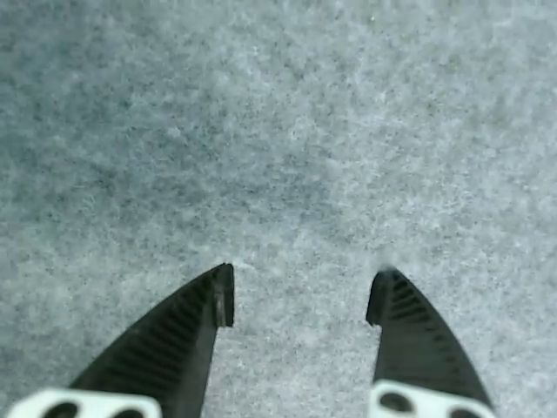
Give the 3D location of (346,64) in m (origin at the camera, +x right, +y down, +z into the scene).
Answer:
(0.026, -0.050, 0.141)

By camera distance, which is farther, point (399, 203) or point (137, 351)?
point (399, 203)

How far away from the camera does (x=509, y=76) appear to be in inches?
5.70

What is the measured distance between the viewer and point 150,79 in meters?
0.138

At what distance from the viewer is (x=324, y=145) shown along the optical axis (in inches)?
5.74

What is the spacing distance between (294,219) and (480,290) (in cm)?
8.1

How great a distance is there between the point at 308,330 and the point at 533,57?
0.436 ft

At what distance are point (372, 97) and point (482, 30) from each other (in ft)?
0.149

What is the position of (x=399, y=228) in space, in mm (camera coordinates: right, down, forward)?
(49, 9, 153)

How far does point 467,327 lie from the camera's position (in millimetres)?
162

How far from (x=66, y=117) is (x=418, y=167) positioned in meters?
0.129

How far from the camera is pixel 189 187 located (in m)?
0.146

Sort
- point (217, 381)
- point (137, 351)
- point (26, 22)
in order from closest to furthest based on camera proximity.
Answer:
point (137, 351)
point (26, 22)
point (217, 381)

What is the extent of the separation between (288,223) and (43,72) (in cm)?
10.1

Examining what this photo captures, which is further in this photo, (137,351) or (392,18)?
(392,18)

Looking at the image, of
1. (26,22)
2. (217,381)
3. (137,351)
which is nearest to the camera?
(137,351)

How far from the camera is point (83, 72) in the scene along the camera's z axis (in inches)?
5.39

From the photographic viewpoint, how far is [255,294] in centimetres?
15.5

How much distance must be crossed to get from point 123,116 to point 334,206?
8.4cm

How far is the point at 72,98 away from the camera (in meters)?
0.138

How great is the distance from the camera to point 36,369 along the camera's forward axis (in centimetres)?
15.6

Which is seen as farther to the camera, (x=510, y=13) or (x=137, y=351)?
(x=510, y=13)

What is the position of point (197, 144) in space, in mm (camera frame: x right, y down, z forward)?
(-27, -22, 143)
